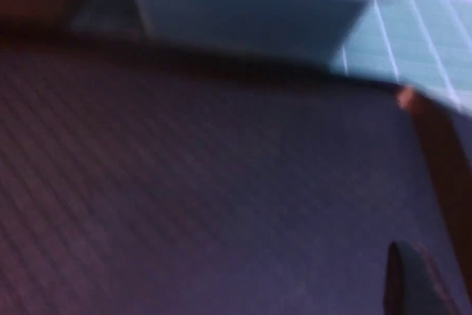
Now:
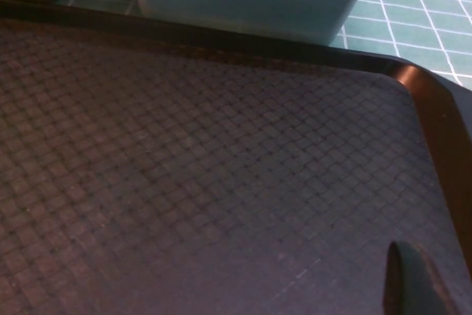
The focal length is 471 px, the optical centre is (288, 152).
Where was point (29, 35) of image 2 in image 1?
[35, 56]
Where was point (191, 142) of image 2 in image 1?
[192, 159]
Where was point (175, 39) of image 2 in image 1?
[177, 59]
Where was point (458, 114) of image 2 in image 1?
[456, 131]
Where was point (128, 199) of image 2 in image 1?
[129, 215]
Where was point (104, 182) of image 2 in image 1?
[106, 198]
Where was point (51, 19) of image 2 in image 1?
[57, 40]
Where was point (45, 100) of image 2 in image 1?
[49, 119]
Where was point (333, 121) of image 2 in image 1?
[333, 139]
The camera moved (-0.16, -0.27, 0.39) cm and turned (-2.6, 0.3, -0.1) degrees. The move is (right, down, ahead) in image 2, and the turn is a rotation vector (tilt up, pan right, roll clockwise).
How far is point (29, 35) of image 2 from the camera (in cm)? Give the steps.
In image 1: (35, 56)
Lens distortion: small
Without the rotation = (35, 56) rotated by (2.6, -0.3, 0.1) degrees = (29, 33)
Disparity in y = 33 - 35 = -2 px, too small to triangulate
Depth by eye: about 34.0 cm
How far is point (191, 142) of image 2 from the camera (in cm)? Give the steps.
In image 1: (192, 159)
Lens distortion: small
Without the rotation = (192, 159) rotated by (2.6, -0.3, 0.1) degrees = (189, 137)
Disparity in y = 137 - 142 = -5 px, too small to triangulate
Depth by eye: about 29.0 cm
